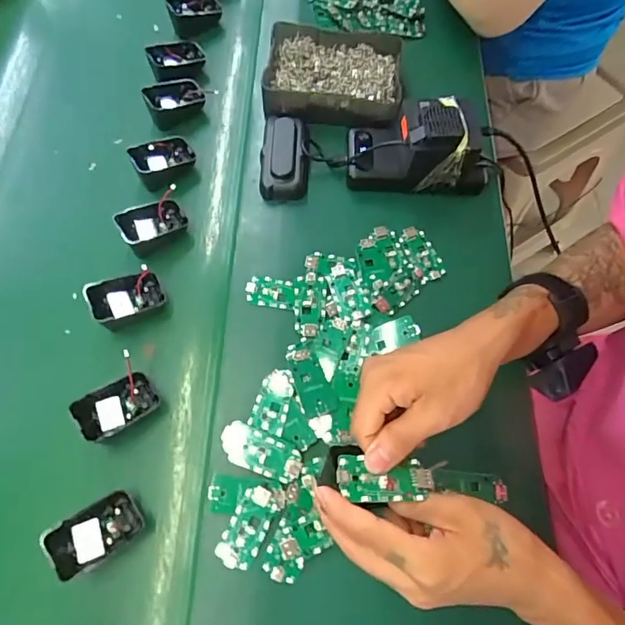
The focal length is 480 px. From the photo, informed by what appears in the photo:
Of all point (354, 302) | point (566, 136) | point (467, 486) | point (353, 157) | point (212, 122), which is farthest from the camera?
point (566, 136)

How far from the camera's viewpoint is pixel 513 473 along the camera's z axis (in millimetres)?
686

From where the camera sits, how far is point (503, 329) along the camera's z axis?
34.0 cm

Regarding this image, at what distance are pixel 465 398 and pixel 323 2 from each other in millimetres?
597

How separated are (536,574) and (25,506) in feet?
3.050

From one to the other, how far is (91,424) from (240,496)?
144 mm

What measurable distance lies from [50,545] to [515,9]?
0.755 m

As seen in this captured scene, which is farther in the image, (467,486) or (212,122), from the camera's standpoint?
(212,122)

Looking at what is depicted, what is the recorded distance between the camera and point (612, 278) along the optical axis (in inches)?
15.79

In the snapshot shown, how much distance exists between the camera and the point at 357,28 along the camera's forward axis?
0.650 m

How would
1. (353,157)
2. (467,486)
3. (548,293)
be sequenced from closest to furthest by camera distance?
(548,293)
(467,486)
(353,157)

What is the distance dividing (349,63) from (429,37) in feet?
0.502

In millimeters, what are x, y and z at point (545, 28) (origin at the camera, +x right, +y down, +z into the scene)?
(328, -400, 678)

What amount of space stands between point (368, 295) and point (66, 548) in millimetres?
337

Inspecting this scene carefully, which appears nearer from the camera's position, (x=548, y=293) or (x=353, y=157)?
(x=548, y=293)

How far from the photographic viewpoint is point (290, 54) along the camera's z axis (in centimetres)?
59.0

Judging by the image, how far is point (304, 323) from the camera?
0.475 m

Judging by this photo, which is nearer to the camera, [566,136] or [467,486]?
[467,486]

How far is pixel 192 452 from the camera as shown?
43.1 cm

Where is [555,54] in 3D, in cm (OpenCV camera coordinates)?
(35.8, -38.1, 71.1)

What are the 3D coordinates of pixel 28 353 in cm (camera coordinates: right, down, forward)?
(-53.5, 7.8, 90.7)

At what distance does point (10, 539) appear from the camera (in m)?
0.879

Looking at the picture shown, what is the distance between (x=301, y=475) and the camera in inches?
16.31
